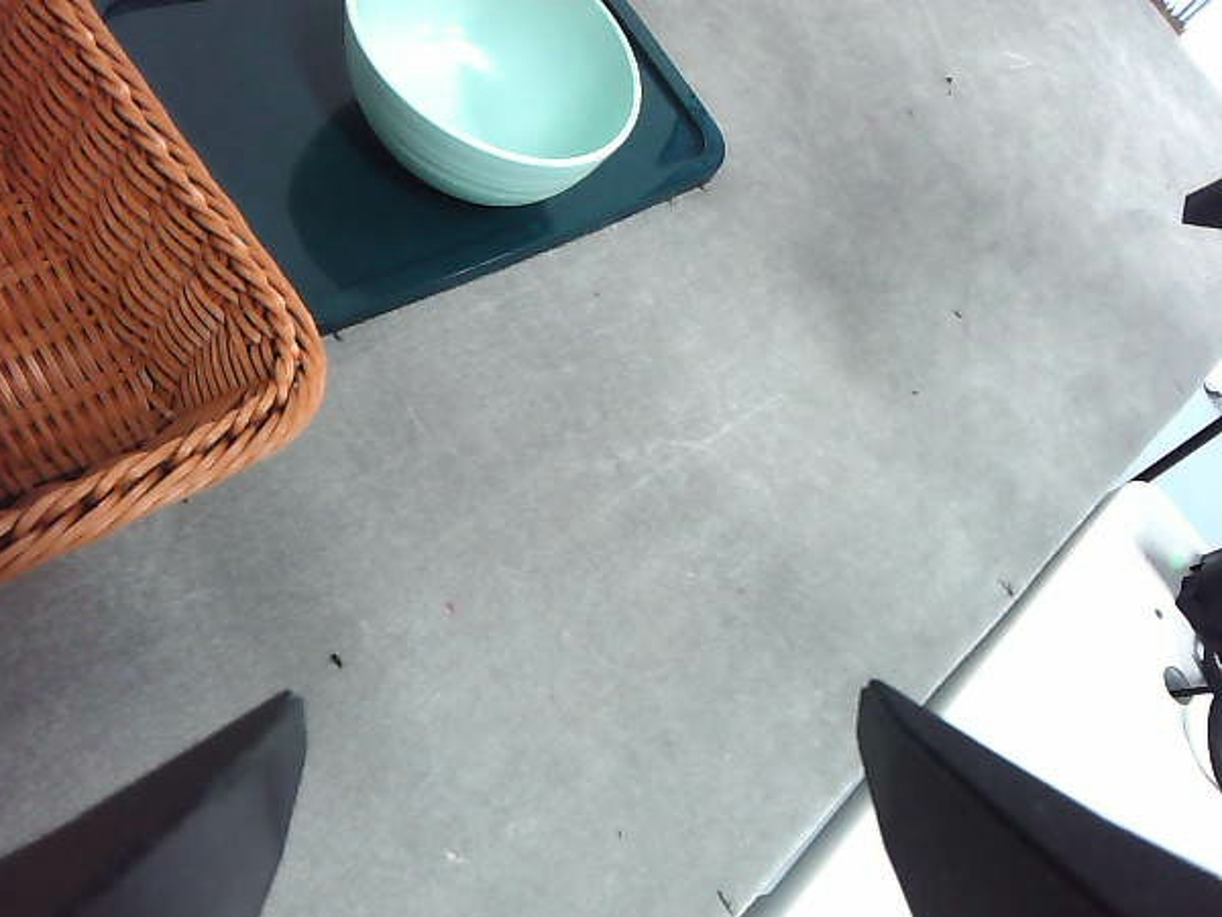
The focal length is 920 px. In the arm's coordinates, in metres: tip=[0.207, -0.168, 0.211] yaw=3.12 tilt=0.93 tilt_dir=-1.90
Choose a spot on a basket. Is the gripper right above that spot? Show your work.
Basket: at (100, 345)
Going straight down, the gripper lands at: (354, 879)
Error right in the picture ≈ -0.102 m
Error up in the picture ≈ 0.153 m
Picture right, in the arm's axes = (cos(yaw), sin(yaw)) = (cos(3.12), sin(3.12)) = (-1.000, 0.022)
Picture up, in the arm's axes = (-sin(yaw), cos(yaw)) = (-0.022, -1.000)
Move = error right × picture right + error up × picture up = -0.102 × (-1.000, 0.022) + 0.153 × (-0.022, -1.000) = (0.099, -0.155) m
Goal = tip + move = (0.207, -0.168) + (0.099, -0.155) = (0.306, -0.323) m
Length of the move = √(0.099² + (-0.155)²) = 0.184 m
Lined up (within 0.02 m)? 0.184 ≥ 0.02, so no
